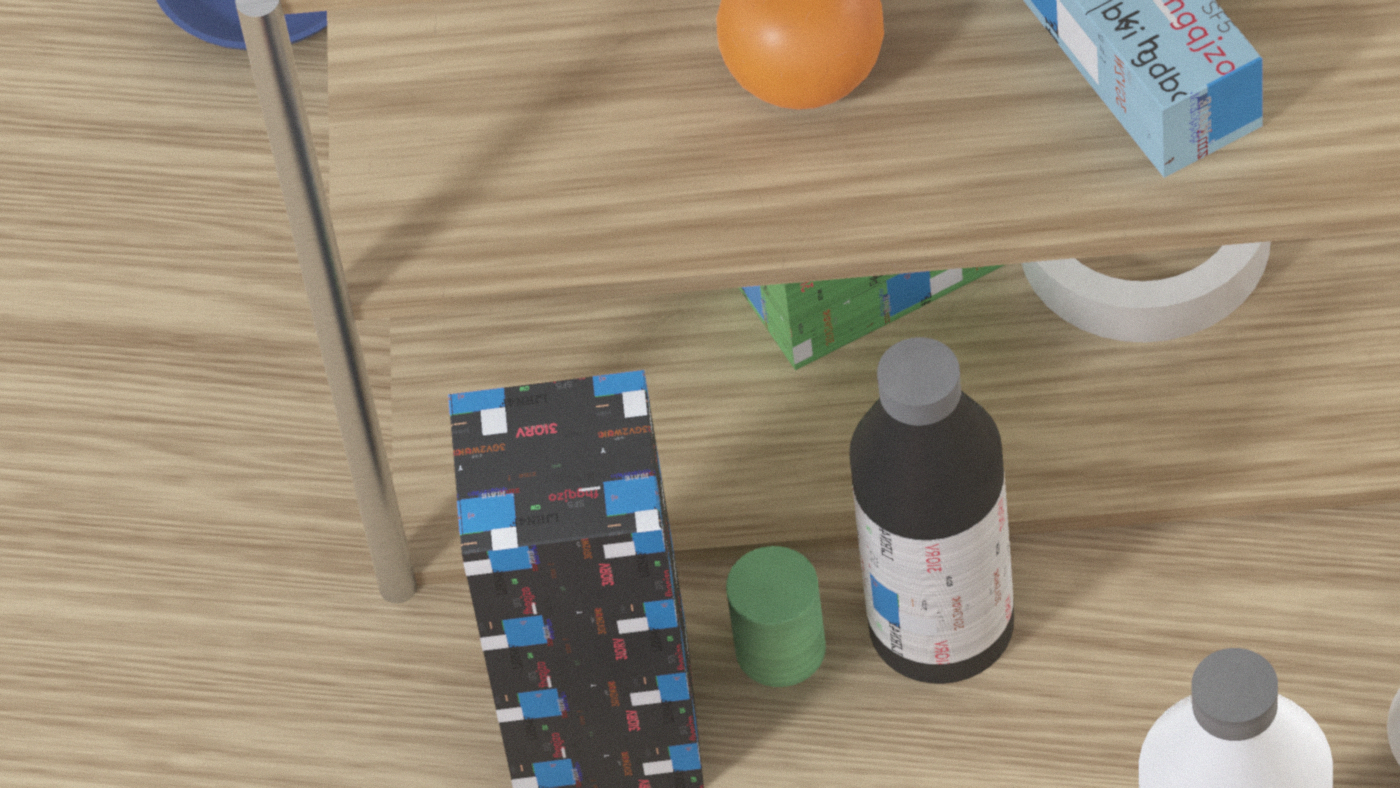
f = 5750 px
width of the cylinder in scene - 0.1 feet
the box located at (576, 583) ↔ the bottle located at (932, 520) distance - 0.5 feet
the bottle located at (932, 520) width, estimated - 0.2 feet
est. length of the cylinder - 0.2 feet
